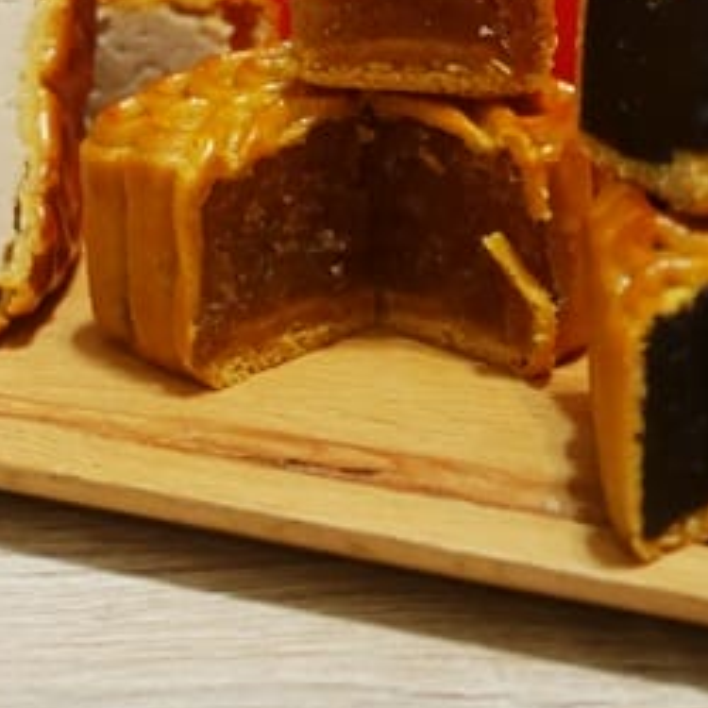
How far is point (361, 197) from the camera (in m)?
0.402
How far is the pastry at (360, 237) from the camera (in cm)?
42.0
